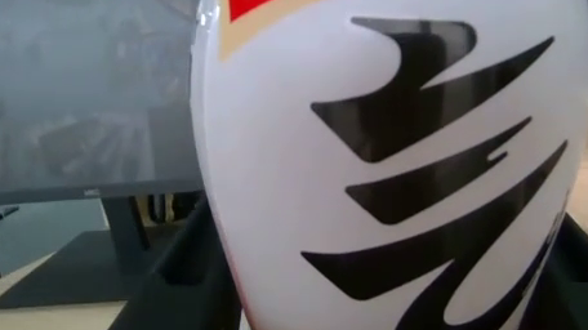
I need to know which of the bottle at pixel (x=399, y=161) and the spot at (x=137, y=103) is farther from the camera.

the spot at (x=137, y=103)

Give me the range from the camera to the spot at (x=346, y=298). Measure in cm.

roughly 6.9 cm

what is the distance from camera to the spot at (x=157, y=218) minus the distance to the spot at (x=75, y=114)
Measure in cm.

roughly 14.4 cm

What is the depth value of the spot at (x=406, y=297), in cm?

roughly 6.7 cm

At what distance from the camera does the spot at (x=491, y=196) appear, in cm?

roughly 6.0 cm

